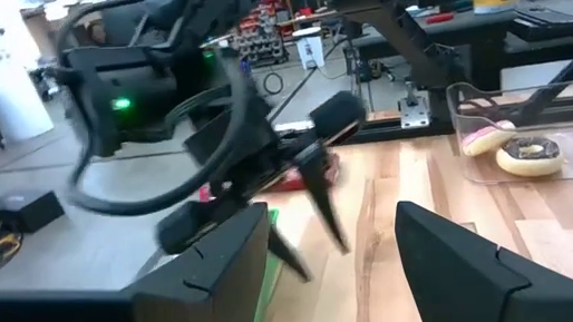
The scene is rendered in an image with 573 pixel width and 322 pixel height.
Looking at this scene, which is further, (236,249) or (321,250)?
(321,250)

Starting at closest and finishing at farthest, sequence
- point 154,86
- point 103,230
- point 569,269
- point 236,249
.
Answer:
point 236,249
point 154,86
point 569,269
point 103,230

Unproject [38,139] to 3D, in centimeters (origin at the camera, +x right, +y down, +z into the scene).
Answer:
(-347.6, -29.9, 517.0)

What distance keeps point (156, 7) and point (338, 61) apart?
17.629 feet

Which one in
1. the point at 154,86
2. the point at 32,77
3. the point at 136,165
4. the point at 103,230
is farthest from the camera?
the point at 32,77

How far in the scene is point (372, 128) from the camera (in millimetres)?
748

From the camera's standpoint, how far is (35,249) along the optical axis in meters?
2.538

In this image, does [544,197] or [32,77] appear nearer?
[544,197]

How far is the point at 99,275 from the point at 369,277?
2.062m

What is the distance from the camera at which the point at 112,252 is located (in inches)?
88.07

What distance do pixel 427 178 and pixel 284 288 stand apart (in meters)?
0.279

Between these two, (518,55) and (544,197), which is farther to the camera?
(518,55)

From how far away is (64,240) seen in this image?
2.550 metres

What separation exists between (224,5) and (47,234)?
3.009 metres

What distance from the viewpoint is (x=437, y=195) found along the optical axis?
502 millimetres

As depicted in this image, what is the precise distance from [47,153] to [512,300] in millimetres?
5408

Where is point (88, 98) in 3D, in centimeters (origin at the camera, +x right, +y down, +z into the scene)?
(-13.3, -4.2, 24.6)

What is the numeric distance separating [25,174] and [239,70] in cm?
463.3

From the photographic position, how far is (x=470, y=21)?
900 millimetres

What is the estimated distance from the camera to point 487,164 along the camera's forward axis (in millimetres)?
533

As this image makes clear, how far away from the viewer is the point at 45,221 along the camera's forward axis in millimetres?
2817

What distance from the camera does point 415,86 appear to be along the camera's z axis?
65.3cm

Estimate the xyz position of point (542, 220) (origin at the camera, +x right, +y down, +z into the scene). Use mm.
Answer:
(297, 69, 406)
